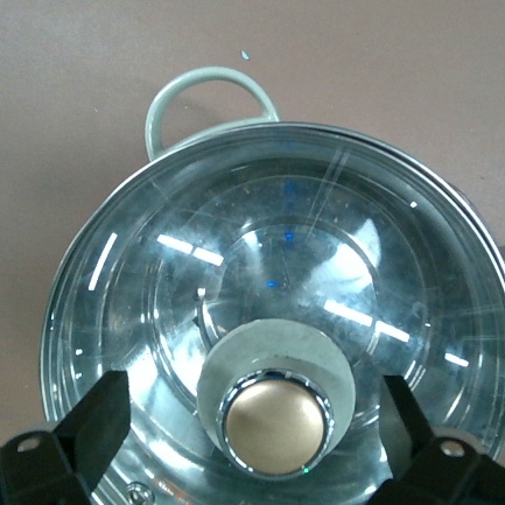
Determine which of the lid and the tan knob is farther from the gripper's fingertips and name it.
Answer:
the lid
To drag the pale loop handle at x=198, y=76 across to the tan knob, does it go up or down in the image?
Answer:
down
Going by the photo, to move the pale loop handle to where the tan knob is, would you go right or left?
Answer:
right
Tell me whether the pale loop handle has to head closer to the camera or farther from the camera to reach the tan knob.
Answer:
closer
